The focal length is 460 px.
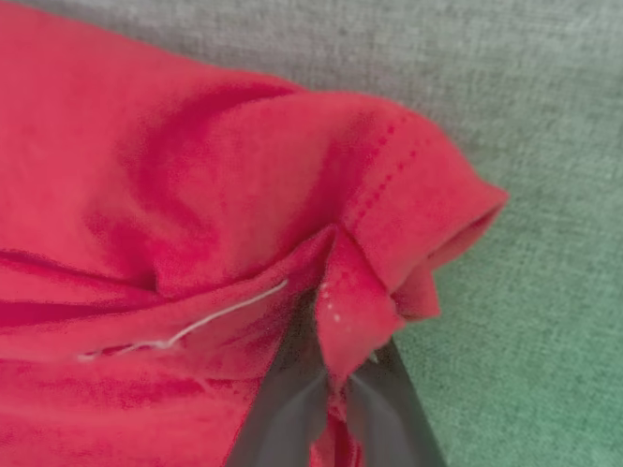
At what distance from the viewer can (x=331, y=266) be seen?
0.08 metres

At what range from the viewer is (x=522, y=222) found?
7.4cm

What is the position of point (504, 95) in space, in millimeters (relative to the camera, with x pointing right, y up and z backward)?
(29, 21, -68)

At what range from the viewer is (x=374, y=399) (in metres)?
0.07

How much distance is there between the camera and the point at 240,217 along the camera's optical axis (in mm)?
76

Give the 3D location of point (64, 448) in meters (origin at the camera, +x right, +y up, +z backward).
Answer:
(-0.061, -0.053, -0.116)

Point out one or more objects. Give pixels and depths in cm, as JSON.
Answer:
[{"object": "jersey", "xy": [12, 165], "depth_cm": 8.2}]

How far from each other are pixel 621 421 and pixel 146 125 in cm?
9.7

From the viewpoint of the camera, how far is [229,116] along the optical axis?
0.07 metres

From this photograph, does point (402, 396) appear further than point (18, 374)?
No

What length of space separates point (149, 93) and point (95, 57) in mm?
12

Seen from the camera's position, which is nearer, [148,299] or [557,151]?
[557,151]

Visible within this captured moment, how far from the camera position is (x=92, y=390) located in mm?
106

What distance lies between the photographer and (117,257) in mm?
87

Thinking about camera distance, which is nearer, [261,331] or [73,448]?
[261,331]

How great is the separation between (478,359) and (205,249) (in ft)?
0.17

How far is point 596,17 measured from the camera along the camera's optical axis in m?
0.06

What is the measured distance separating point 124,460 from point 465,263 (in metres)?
0.09
